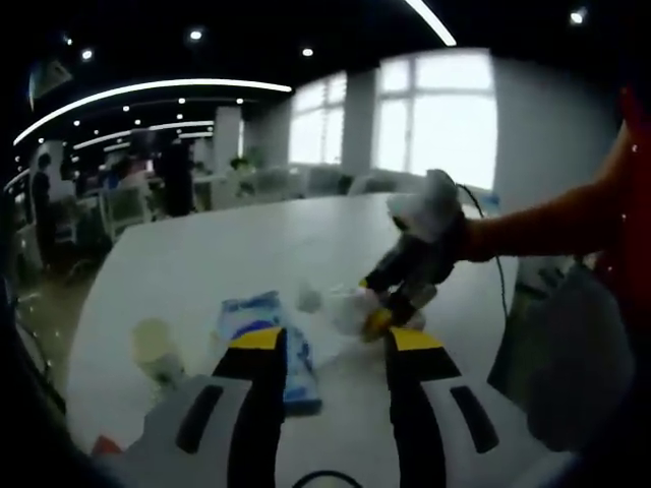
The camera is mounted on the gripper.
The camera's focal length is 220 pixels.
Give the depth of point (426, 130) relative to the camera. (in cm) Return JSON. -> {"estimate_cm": 228.9}
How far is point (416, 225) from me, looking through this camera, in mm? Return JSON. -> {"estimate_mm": 210}
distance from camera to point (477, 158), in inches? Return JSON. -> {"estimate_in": 74.4}
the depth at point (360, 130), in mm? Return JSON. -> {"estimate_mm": 3031}
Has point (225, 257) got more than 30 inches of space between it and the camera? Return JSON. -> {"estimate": false}
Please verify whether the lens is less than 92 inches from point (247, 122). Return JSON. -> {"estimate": false}
